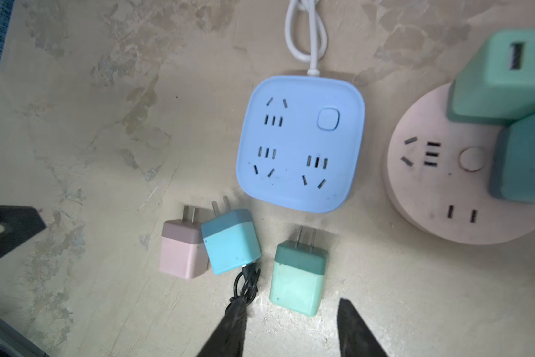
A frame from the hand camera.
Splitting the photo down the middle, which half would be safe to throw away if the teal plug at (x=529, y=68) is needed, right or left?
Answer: left
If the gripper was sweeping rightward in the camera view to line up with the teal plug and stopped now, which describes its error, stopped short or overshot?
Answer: stopped short
